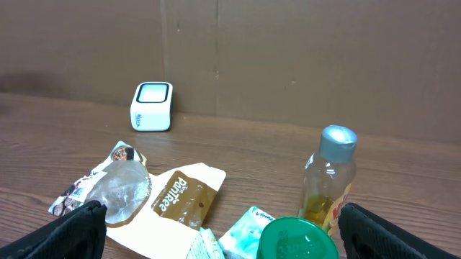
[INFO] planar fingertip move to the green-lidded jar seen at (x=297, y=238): right 6 centimetres and down 10 centimetres
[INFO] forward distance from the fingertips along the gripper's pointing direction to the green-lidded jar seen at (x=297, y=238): 7 centimetres
